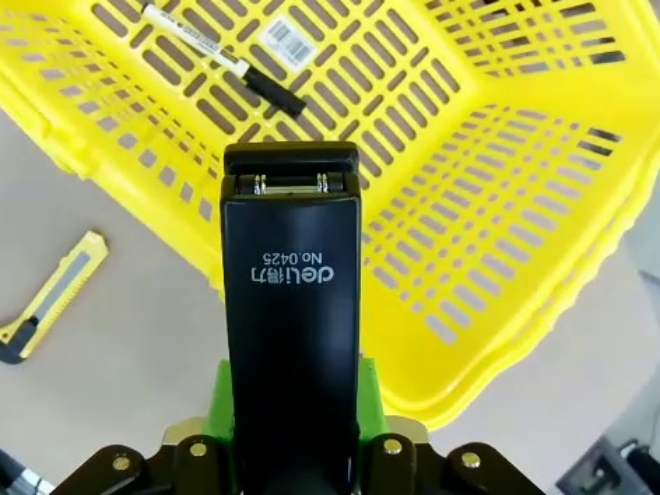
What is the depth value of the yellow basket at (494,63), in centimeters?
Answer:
35.2
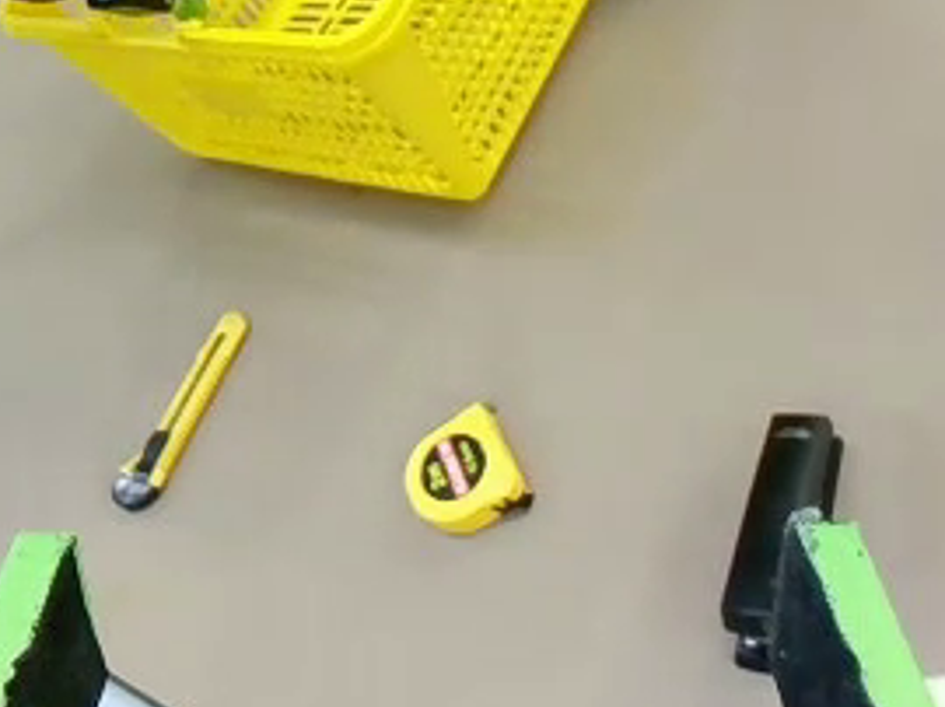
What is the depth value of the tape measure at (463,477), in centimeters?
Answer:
65.2
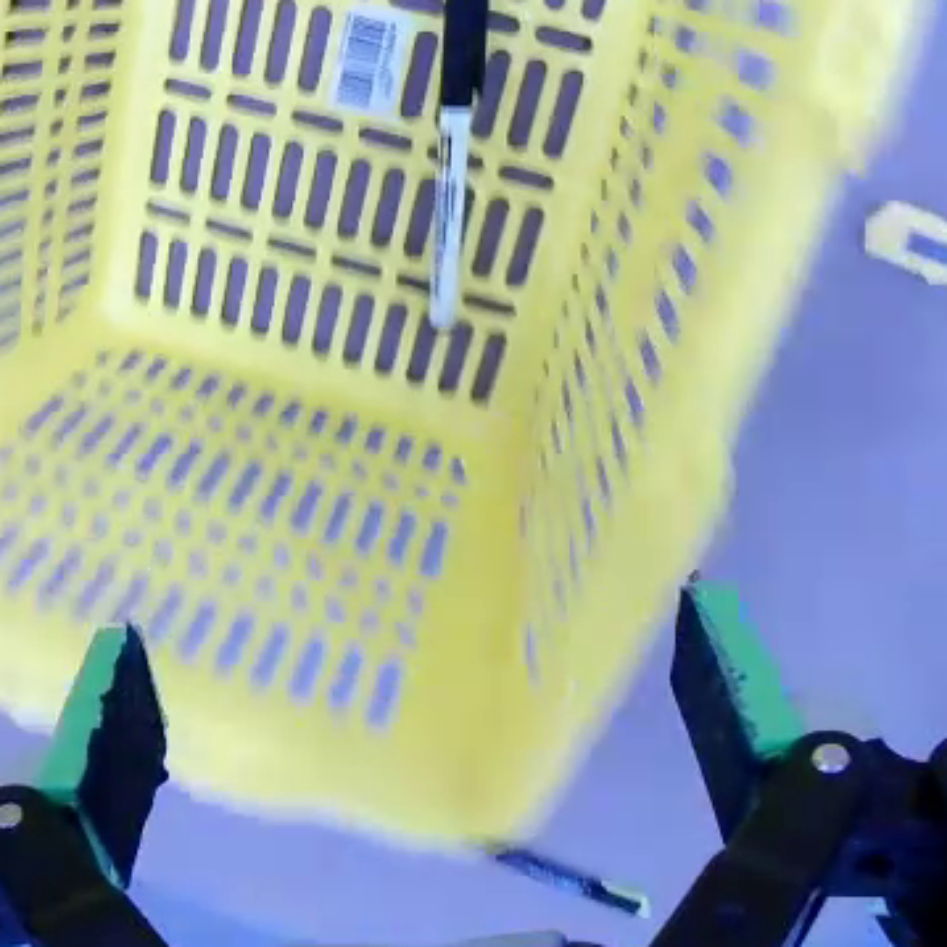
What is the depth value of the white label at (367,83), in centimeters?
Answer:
35.2
